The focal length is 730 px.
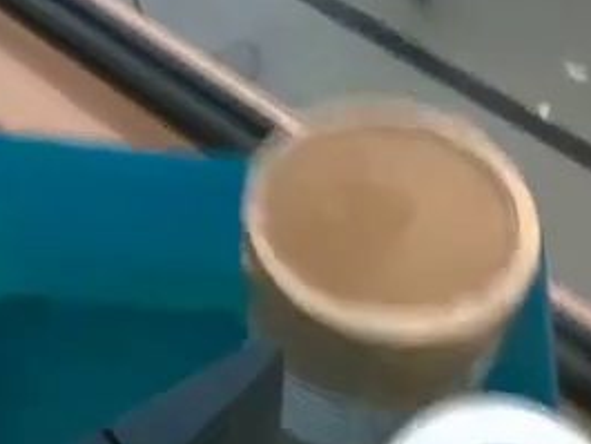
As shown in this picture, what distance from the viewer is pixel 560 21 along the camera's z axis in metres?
1.76

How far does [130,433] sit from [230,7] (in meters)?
1.75

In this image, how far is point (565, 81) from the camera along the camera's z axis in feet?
5.33

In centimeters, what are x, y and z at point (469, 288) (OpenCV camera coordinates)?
(3.2, 1.2, 13.0)

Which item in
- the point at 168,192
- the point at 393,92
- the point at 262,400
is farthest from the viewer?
the point at 393,92

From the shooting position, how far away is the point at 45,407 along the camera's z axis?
23.6cm

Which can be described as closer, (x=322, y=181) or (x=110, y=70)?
(x=322, y=181)

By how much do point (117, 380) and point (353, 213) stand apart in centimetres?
13.1

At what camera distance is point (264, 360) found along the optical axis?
0.10 meters

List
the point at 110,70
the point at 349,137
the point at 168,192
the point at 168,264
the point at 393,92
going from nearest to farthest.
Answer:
the point at 349,137
the point at 168,192
the point at 168,264
the point at 110,70
the point at 393,92

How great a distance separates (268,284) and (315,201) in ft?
0.06

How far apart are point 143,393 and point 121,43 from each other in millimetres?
150

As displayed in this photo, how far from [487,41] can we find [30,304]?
5.303ft

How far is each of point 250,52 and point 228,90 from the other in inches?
55.11

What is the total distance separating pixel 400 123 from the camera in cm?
15.6

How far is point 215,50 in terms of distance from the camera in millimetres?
1659

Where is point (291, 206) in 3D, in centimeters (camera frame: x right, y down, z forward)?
(0.0, -0.3, 14.2)

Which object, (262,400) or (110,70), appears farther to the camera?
(110,70)

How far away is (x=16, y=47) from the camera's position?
33.5 cm

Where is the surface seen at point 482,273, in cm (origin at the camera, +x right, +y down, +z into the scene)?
(3.5, 1.0, 13.3)

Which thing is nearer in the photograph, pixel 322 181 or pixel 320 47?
pixel 322 181

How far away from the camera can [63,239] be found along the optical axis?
232 mm

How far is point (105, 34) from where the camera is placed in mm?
318
